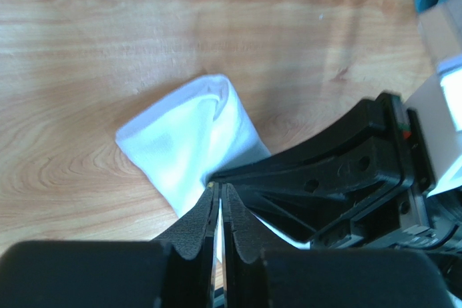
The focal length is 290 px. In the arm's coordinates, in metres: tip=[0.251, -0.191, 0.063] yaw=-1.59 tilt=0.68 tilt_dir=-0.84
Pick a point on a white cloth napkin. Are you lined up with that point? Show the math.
White cloth napkin: at (191, 137)
Where the gripper would land, going straight down: (185, 157)
Offset right in the image ≈ 0.004 m
Offset up in the image ≈ 0.013 m
Image right, in the arm's axes = (cos(yaw), sin(yaw)) = (cos(-1.59), sin(-1.59)) = (-0.019, -1.000)
Image up, in the arm's axes = (-sin(yaw), cos(yaw)) = (1.000, -0.019)
Move = offset right · image right + offset up · image up = 0.004 · (-0.019, -1.000) + 0.013 · (1.000, -0.019) = (0.013, -0.004) m
Target = tip + move = (0.251, -0.191) + (0.013, -0.004) = (0.264, -0.195) m
Distance to move = √(0.013² + (-0.004)²) = 0.014 m
Lined up (within 0.02 m)? 0.014 < 0.02, so yes
